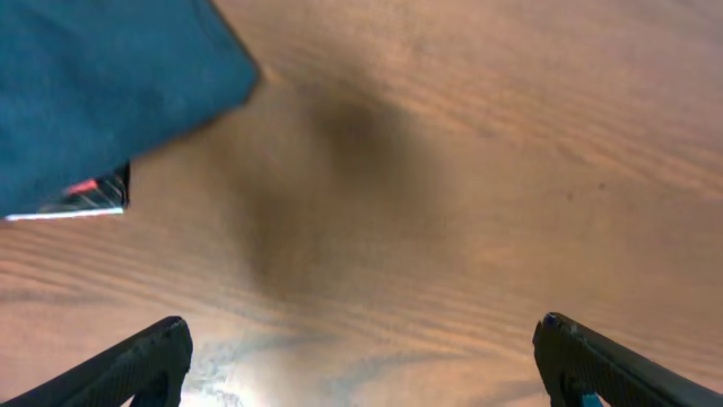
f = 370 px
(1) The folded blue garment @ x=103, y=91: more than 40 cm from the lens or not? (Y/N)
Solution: N
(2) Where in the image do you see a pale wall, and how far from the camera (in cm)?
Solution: I can't see the pale wall here.
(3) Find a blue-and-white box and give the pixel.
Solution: I can't tell, because I don't see any blue-and-white box.
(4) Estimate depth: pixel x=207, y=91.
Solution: Around 22.9 cm
